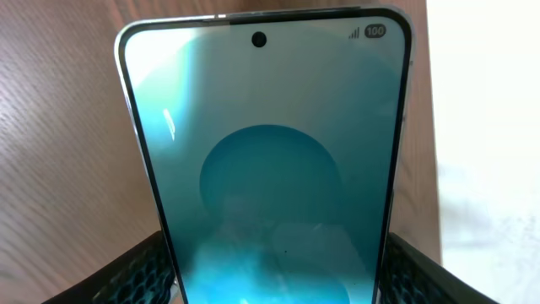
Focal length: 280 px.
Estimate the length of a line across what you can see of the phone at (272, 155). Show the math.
Actual size: about 7.2 cm
Opposite edges: (143, 155), (396, 155)
Size in pixels = 396 - 143 = 253 px
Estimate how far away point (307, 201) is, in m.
0.081
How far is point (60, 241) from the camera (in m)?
0.240
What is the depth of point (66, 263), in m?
0.249
